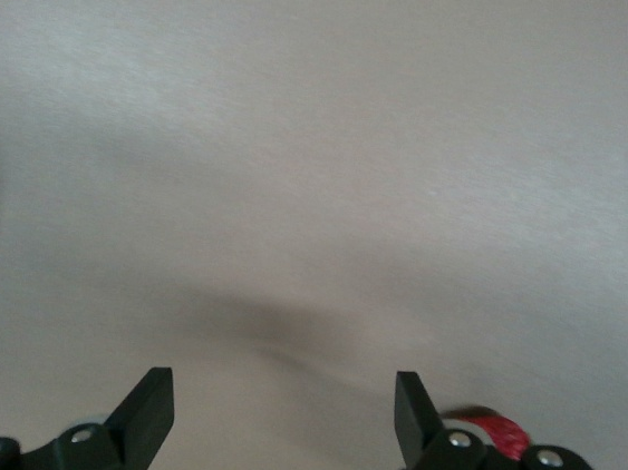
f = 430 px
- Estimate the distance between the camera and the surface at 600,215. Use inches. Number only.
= 7.8
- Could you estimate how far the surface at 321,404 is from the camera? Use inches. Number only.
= 8.3
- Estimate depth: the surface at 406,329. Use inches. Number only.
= 8.1
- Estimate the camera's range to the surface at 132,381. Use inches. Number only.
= 8.4
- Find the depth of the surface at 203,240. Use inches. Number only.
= 8.0
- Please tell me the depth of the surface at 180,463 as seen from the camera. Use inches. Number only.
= 8.6
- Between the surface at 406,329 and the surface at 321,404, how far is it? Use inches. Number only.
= 2.2
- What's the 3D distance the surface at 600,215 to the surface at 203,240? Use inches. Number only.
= 7.3
